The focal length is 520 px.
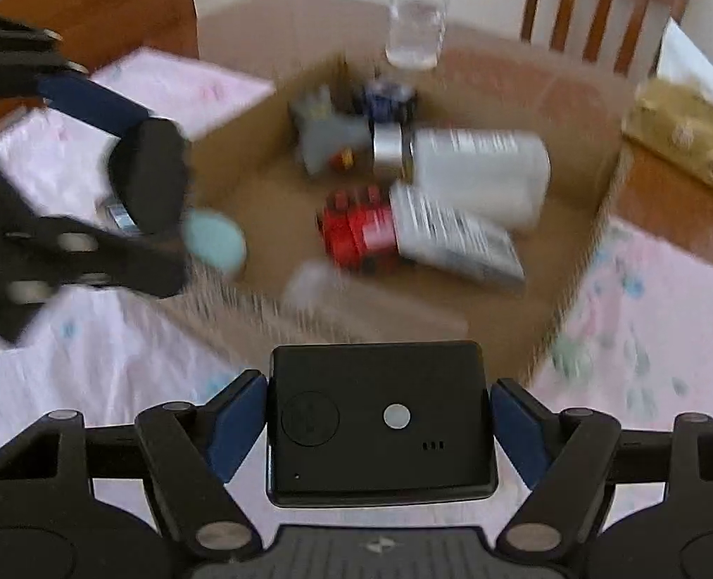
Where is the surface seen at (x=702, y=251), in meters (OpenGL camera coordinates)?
(0.283, 0.028, -0.362)

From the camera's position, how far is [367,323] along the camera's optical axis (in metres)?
0.24

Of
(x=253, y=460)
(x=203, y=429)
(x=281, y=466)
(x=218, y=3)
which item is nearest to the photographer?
(x=203, y=429)

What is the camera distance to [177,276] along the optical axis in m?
0.17

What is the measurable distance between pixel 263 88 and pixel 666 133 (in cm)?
39.9

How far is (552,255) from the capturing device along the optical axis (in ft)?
1.10

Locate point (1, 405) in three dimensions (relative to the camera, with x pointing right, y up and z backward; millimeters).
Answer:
(-223, -75, -269)

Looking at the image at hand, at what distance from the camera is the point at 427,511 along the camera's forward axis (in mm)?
239

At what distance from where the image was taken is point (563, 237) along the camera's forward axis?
349 millimetres

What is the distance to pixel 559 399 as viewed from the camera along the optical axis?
0.923ft

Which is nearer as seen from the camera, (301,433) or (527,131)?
(301,433)

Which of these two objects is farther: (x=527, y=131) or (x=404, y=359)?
(x=527, y=131)

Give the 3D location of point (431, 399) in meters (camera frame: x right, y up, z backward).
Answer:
(0.020, -0.030, -0.139)

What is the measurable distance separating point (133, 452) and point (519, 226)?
0.29 meters

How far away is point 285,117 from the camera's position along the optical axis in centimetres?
38.6

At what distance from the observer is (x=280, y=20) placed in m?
0.63

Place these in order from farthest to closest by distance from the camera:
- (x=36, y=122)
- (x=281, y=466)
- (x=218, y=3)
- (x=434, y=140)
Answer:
(x=218, y=3) → (x=36, y=122) → (x=434, y=140) → (x=281, y=466)

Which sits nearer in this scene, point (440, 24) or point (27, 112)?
point (440, 24)

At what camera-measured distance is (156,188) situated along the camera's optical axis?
18.7 cm

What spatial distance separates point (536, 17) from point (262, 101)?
1016 mm

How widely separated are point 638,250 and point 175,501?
38.1cm

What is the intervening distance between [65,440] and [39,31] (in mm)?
197

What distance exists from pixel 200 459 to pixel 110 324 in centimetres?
26.7
